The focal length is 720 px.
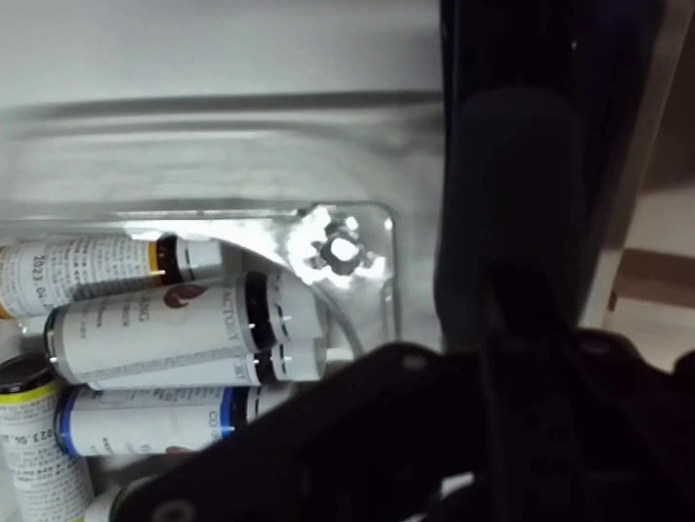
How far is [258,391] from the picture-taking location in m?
0.24

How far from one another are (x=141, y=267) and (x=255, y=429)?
127 millimetres

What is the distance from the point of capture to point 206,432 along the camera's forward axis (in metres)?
0.23

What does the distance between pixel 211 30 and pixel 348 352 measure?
10.9 centimetres

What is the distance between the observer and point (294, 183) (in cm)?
22.6

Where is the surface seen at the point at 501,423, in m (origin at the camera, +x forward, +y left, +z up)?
(0.097, -0.021, -0.022)

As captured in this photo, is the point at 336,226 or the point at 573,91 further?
the point at 336,226

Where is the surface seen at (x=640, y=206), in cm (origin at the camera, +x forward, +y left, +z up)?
(21.1, -8.9, 1.6)

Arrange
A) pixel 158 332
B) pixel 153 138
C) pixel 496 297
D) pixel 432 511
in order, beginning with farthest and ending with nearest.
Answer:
1. pixel 153 138
2. pixel 158 332
3. pixel 496 297
4. pixel 432 511

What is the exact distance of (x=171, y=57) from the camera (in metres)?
0.22

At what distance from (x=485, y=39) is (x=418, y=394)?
0.288 feet

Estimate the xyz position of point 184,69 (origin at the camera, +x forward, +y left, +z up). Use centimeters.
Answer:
(22.0, 4.9, 5.9)

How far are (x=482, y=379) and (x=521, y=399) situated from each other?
0.01 m

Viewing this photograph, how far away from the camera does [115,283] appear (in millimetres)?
222

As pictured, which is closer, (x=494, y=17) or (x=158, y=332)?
(x=494, y=17)

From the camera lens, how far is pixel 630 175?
7.36 inches

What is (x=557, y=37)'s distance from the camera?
15.9cm

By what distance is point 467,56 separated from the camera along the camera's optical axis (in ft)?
0.54

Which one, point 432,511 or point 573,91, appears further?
point 573,91

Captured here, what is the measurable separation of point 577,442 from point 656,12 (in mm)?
133

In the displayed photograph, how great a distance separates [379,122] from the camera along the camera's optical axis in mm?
218

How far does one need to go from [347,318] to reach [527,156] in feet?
0.29

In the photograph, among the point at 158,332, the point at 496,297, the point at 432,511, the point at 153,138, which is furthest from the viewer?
the point at 153,138
